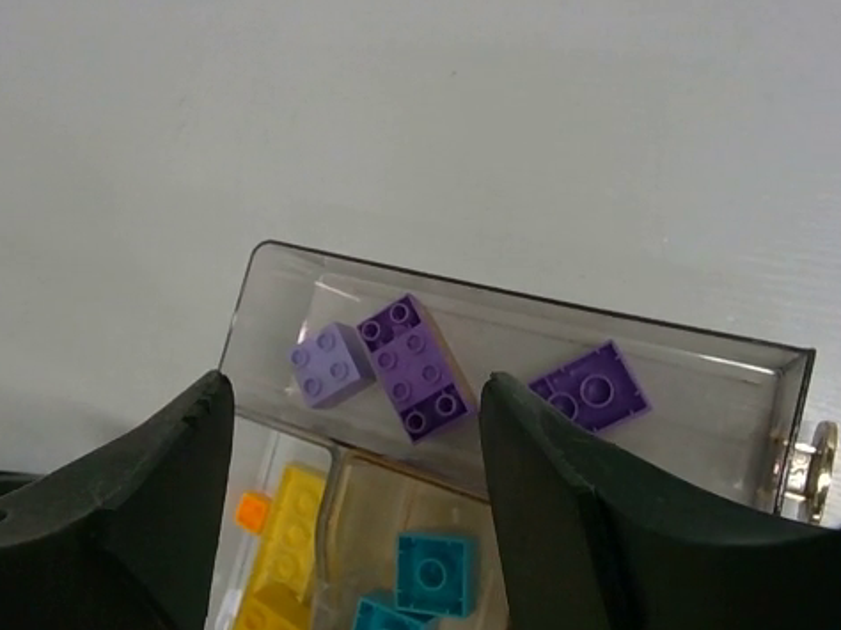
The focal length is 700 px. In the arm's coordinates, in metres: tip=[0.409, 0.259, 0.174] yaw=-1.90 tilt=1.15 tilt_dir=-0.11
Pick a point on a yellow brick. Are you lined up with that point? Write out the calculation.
Yellow brick: pixel (272, 627)
Spot straight below the gripper: (540, 429)
Offset right in the image ≈ -0.117 m
Offset up in the image ≈ -0.084 m
Image right, in the arm's axes = (cos(yaw), sin(yaw)) = (cos(-1.90), sin(-1.90)) = (-0.323, -0.946)
Image up, in the arm's axes = (-sin(yaw), cos(yaw)) = (0.946, -0.323)
Move = offset right × image right + offset up × image up = -0.117 × (-0.323, -0.946) + (-0.084) × (0.946, -0.323) = (-0.042, 0.138) m
Goal = tip + move = (0.409, 0.259) + (-0.042, 0.138) = (0.367, 0.397) m
Length of the move = √((-0.042)² + 0.138²) = 0.144 m
Lined up (within 0.02 m)? 0.144 ≥ 0.02, so no
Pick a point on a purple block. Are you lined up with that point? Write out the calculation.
Purple block: pixel (330, 364)
Spot straight below the gripper: (540, 429)
Offset right in the image ≈ -0.092 m
Offset up in the image ≈ 0.032 m
Image right, in the arm's axes = (cos(yaw), sin(yaw)) = (cos(-1.90), sin(-1.90)) = (-0.323, -0.946)
Image up, in the arm's axes = (-sin(yaw), cos(yaw)) = (0.946, -0.323)
Move = offset right × image right + offset up × image up = -0.092 × (-0.323, -0.946) + 0.032 × (0.946, -0.323) = (0.060, 0.077) m
Goal = tip + move = (0.409, 0.259) + (0.060, 0.077) = (0.469, 0.336) m
Length of the move = √(0.060² + 0.077²) = 0.098 m
Lined up (within 0.02 m)? 0.098 ≥ 0.02, so no
